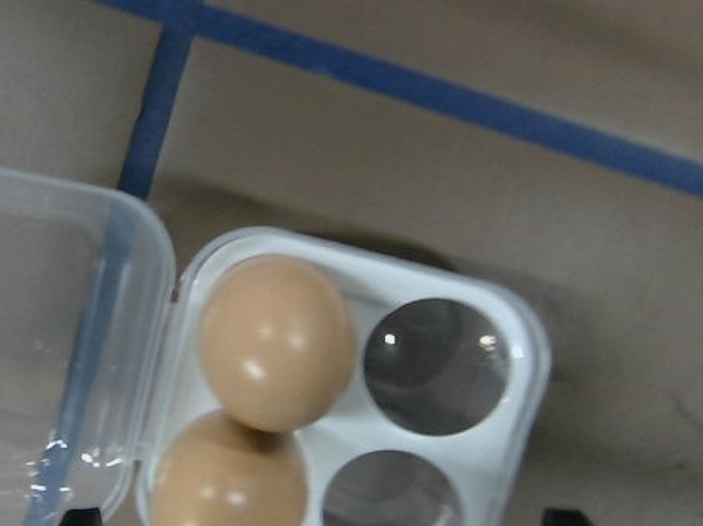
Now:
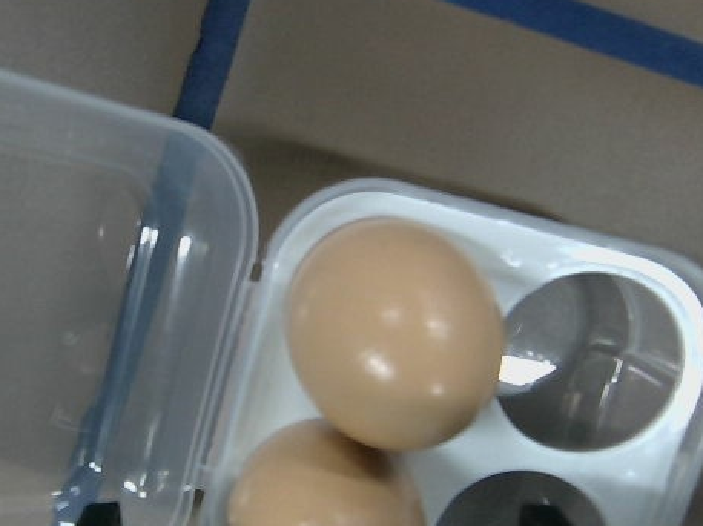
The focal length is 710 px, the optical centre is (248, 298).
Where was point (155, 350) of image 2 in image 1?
[111, 354]
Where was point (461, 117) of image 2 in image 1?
[350, 170]
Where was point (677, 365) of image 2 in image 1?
[509, 369]
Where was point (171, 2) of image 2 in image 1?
[120, 79]
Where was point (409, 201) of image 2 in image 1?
[293, 243]
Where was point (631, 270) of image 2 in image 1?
[468, 295]
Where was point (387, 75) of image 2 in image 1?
[291, 137]
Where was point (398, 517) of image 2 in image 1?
[276, 482]
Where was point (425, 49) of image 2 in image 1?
[321, 116]
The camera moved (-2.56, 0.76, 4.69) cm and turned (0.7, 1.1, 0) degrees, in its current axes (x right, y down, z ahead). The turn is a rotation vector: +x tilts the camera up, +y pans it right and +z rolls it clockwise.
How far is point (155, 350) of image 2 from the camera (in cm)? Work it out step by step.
Same point in image 1: (111, 354)
Lens distortion: small
With the camera's turn undone = (111, 354) rotated by (-0.7, -1.1, 0) degrees = (97, 363)
Parallax in x = 97 − 155 = -58 px
Pixels from centre = 97 − 248 = -151 px
Depth = (focal length × move right − pixels from centre × move ahead) ÷ parallax = (710 × (-2.56) − (-151) × 4.69) ÷ (-58) = (-1817.6 − (-708.19)) ÷ (-58) = -1109.41 ÷ (-58) = 19.1 cm
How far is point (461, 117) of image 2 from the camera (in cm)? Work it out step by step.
Same point in image 1: (350, 170)
Lens distortion: small
With the camera's turn undone = (350, 170) rotated by (-0.7, -1.1, 0) degrees = (336, 179)
Parallax in x = 336 − 461 = -125 px
Pixels from centre = 336 − 248 = 88 px
Depth = (focal length × move right − pixels from centre × move ahead) ÷ parallax = (710 × (-2.56) − 88 × 4.69) ÷ (-125) = (-1817.6 − 412.72) ÷ (-125) = -2230.32 ÷ (-125) = 17.8 cm
